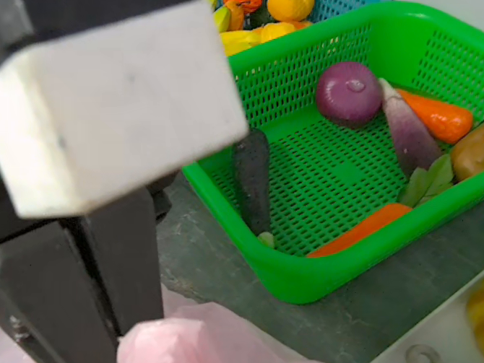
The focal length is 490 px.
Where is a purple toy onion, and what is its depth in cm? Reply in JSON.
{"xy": [349, 91], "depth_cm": 54.3}
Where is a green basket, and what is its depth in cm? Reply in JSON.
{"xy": [334, 172], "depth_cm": 52.9}
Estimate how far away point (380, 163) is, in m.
0.532
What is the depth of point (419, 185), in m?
0.459
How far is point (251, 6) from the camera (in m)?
0.721
